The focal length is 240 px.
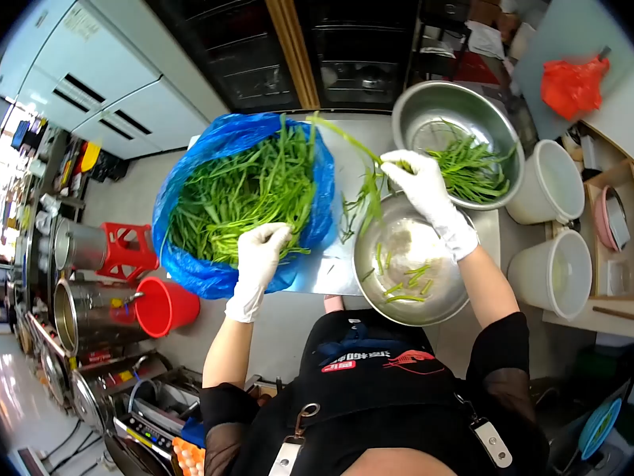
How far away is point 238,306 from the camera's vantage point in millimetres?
335

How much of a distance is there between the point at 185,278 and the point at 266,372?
1168 mm

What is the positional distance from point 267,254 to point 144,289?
4.118 feet

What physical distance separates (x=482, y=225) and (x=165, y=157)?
2.211 metres

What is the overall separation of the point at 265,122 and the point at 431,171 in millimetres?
380

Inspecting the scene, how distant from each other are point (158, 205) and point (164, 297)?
0.953m

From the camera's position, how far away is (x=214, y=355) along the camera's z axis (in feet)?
1.080

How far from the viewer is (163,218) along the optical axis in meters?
0.456

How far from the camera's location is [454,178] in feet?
1.751

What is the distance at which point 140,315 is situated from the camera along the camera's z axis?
114.8 centimetres

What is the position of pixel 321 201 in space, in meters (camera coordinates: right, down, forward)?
(0.009, -0.075, 0.507)

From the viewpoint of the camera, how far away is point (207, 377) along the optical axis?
0.318 m

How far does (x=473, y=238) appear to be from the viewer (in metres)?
0.293

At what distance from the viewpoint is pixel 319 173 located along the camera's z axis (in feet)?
1.675

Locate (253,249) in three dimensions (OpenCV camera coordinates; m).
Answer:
(-0.094, 0.016, 0.350)

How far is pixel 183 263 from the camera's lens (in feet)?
1.528

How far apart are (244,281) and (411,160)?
0.293 meters

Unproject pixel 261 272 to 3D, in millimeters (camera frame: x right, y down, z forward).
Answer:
(-81, 49, 343)
